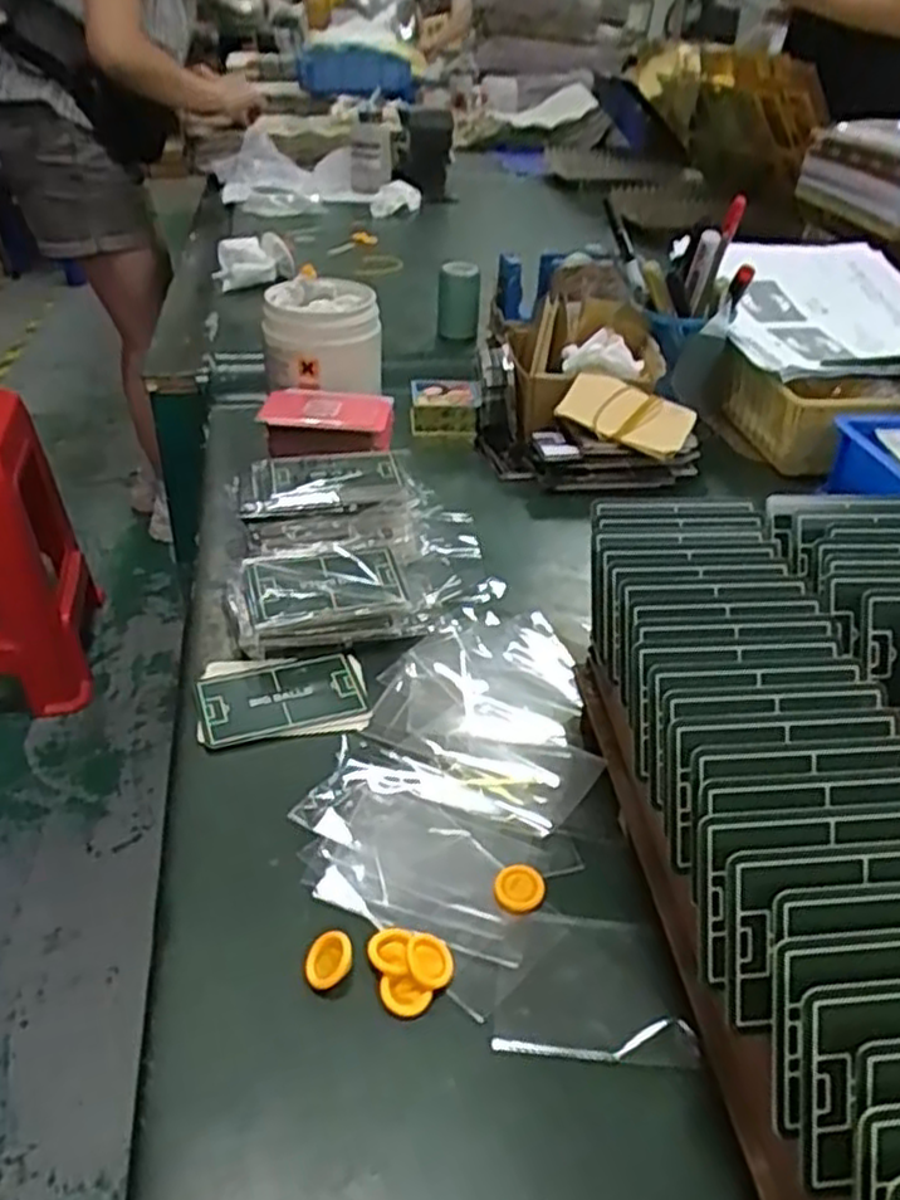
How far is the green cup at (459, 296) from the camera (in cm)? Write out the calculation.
Edge pixels: (461, 261), (456, 342)
Physical size ≈ 8.0 cm
Size in the image = √((461 − 456)² + (342 − 261)²) = 81 px
Focal length ≈ 870 px
Depth = focal length × physical size ÷ size in the image = 870 × 8.0 ÷ 81 = 85.9 cm
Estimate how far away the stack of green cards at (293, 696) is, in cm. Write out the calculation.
Edge pixels: (197, 708), (367, 694)
Physical size ≈ 9.1 cm
Size in the image = √((367 − 197)² + (708 − 694)²) = 171 px
Depth = focal length × physical size ÷ size in the image = 870 × 9.1 ÷ 171 = 46.3 cm
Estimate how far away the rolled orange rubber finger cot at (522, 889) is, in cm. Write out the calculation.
Edge pixels: (493, 889), (546, 889)
Physical size ≈ 2.2 cm
Size in the image = 546 − 493 = 53 px
Depth = focal length × physical size ÷ size in the image = 870 × 2.2 ÷ 53 = 36.1 cm
